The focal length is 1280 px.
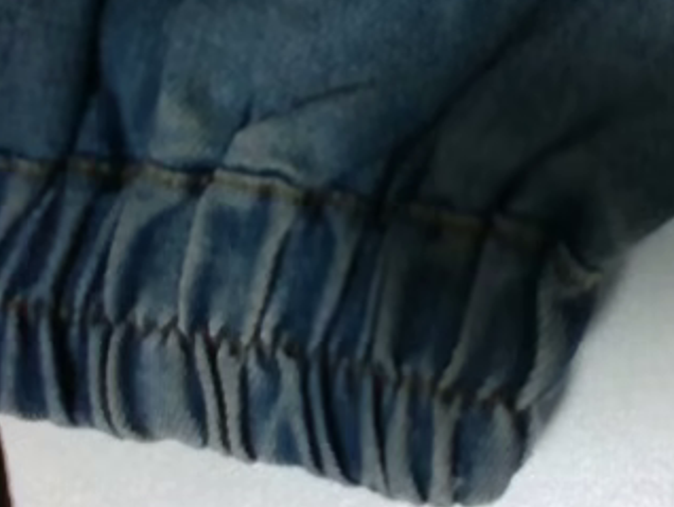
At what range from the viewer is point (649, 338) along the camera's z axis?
203mm

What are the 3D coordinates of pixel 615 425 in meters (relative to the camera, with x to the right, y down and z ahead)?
(0.045, 0.028, 0.207)

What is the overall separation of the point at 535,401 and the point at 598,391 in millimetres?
11

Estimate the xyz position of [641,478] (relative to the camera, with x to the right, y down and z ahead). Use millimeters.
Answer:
(49, 36, 206)

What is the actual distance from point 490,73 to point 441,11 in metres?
0.013

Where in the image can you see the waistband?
(352, 365)

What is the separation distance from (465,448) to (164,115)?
7.8 cm

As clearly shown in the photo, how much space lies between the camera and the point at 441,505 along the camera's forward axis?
0.219m

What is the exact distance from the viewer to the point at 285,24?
221 millimetres

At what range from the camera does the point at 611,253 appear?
0.666 feet

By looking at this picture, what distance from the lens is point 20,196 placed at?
23.2 cm

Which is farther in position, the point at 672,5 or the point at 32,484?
the point at 32,484

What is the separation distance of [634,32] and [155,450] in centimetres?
11.8

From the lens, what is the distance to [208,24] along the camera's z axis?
225 millimetres

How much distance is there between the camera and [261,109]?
22.2 cm

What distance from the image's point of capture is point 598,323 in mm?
207
